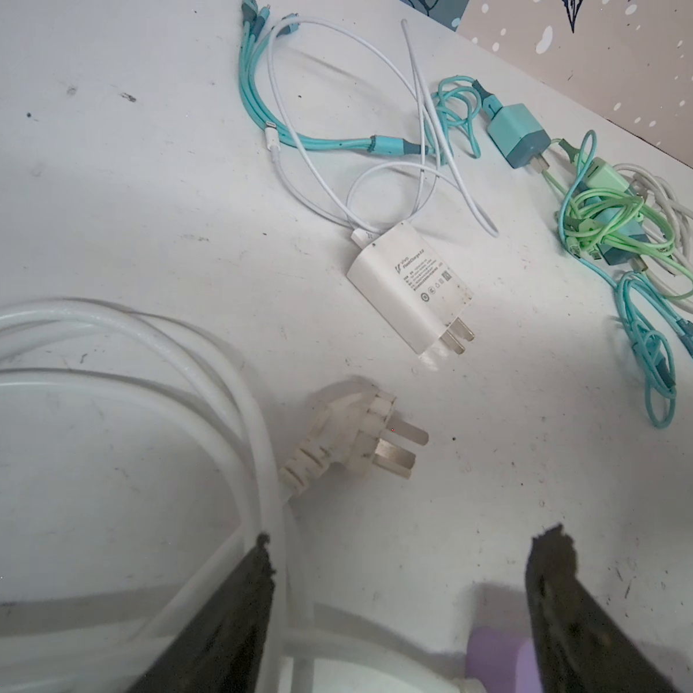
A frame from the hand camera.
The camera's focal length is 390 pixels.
The left/right gap between the gripper fingers and the white charger plug at (401,275) measures 5 millimetres to the right.
The forward distance from the fingertips along the tool axis to the white charger plug at (401,275) is 136 millimetres.
Reaching the teal adapter at (516,131) means the fingers travel 110 millimetres to the right, 87 millimetres up and 319 millimetres forward.
